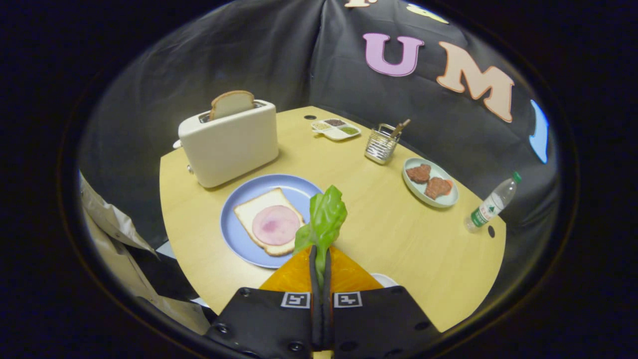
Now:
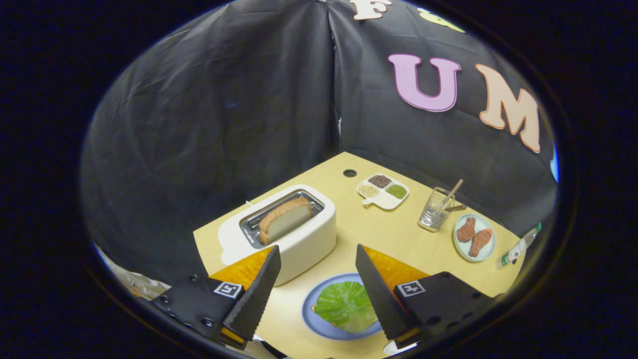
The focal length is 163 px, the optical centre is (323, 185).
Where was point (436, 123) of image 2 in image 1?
[397, 86]
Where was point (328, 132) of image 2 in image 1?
[300, 91]
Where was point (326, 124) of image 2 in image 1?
[299, 84]
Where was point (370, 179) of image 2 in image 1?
[326, 120]
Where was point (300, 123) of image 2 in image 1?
[275, 81]
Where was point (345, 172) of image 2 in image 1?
[306, 116]
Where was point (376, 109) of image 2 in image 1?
[344, 73]
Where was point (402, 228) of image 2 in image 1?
[347, 156]
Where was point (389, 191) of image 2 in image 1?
[341, 129]
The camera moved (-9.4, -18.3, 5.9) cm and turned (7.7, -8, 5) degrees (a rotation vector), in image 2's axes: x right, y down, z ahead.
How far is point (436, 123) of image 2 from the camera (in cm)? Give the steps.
In image 1: (397, 86)
Lens distortion: too large to triangulate
Estimated depth ≈ 48.8 cm
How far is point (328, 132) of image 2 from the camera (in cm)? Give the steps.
In image 1: (300, 91)
Lens distortion: too large to triangulate
Estimated depth ≈ 82.7 cm
